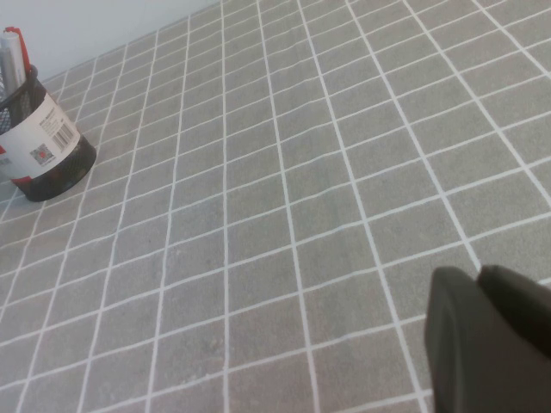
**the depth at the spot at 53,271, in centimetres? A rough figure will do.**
~42 cm.

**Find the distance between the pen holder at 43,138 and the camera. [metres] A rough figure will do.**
~0.47 m.

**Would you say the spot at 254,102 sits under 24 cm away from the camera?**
Nope.

